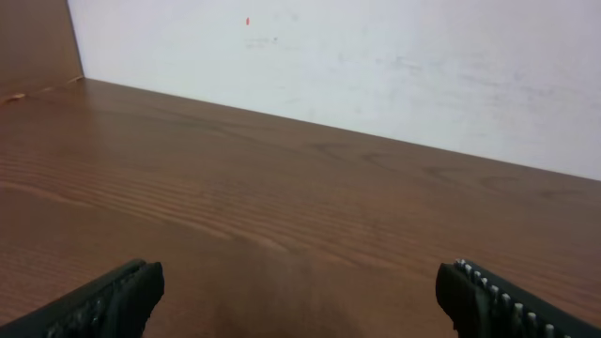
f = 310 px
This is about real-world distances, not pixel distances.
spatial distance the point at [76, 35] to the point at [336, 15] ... 20.3 inches
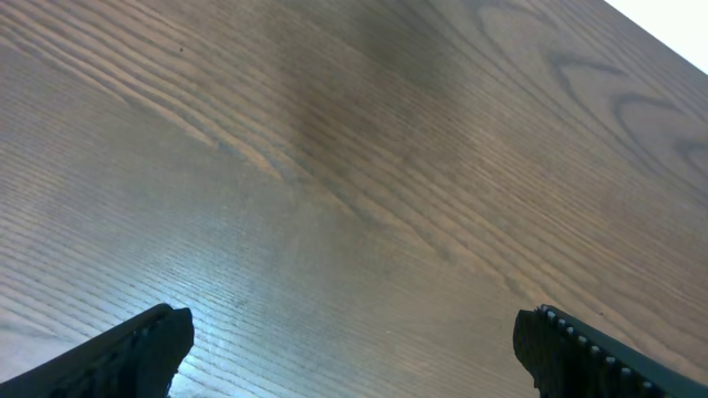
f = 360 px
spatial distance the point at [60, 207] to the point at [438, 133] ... 12.9 inches
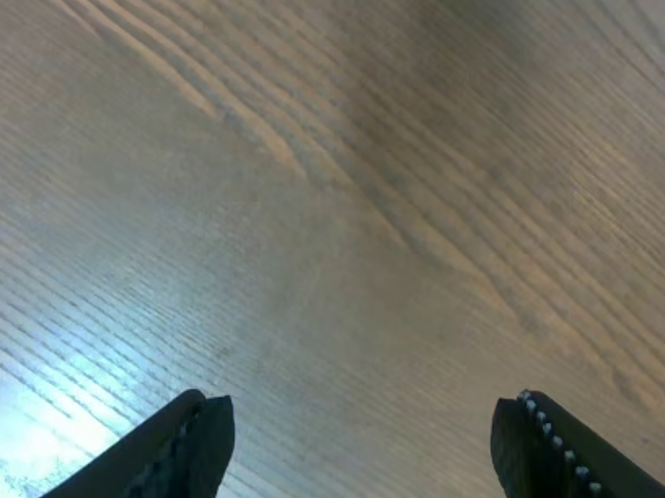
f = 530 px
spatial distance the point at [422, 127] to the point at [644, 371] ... 8.9 inches
